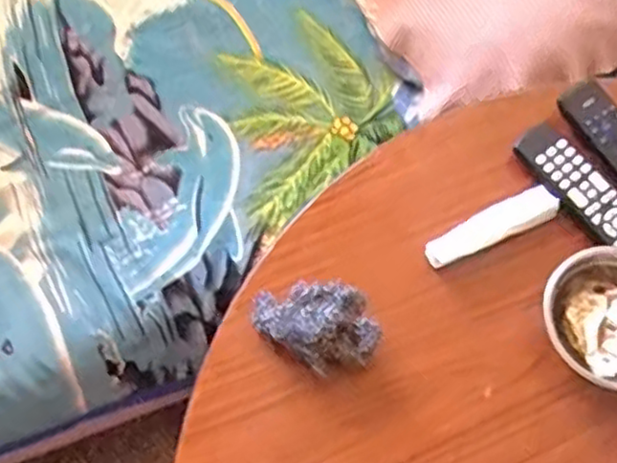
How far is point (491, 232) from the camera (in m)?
0.653
